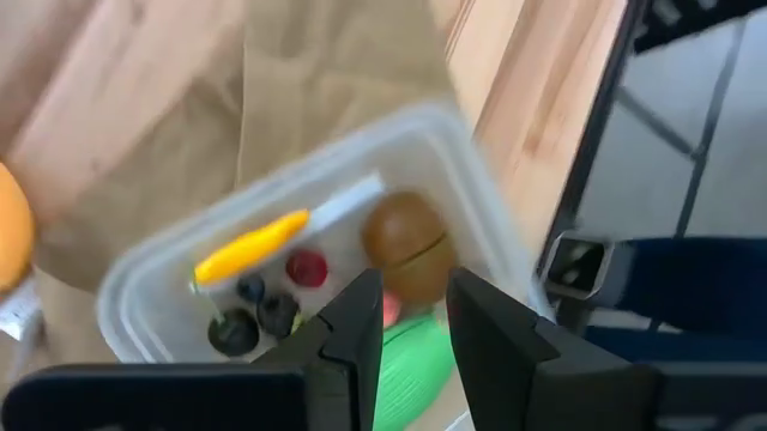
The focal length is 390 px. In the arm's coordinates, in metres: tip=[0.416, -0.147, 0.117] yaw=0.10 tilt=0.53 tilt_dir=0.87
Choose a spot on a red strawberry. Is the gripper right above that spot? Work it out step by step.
Red strawberry: at (307, 267)
Where the gripper would land: (319, 253)
Offset right in the picture: about -0.007 m
Offset up in the picture: about -0.007 m
Picture right, in the arm's axes = (cos(yaw), sin(yaw)) = (cos(0.10), sin(0.10)) = (0.995, 0.100)
Picture up, in the arm's axes = (-sin(yaw), cos(yaw)) = (-0.100, 0.995)
Move = offset right * picture right + offset up * picture up = -0.007 * (0.995, 0.100) + (-0.007) * (-0.100, 0.995) = (-0.006, -0.008) m
New position = tip + move = (0.416, -0.147) + (-0.006, -0.008) = (0.410, -0.155) m
Distance to move = sqrt((-0.006)^2 + (-0.008)^2) = 0.010 m
Lined up (within 0.02 m)? 0.010 < 0.02, so yes
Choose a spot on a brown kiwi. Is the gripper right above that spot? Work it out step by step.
Brown kiwi: at (405, 235)
Where the gripper would land: (319, 253)
Offset right in the picture: about 0.037 m
Offset up in the picture: about 0.011 m
Picture right, in the arm's axes = (cos(yaw), sin(yaw)) = (cos(0.10), sin(0.10)) = (0.995, 0.100)
Picture up, in the arm's axes = (-sin(yaw), cos(yaw)) = (-0.100, 0.995)
Move = offset right * picture right + offset up * picture up = 0.037 * (0.995, 0.100) + 0.011 * (-0.100, 0.995) = (0.036, 0.015) m
New position = tip + move = (0.416, -0.147) + (0.036, 0.015) = (0.452, -0.132) m
Distance to move = sqrt(0.036^2 + 0.015^2) = 0.039 m
Lined up (within 0.02 m)? 0.039 >= 0.02, so no
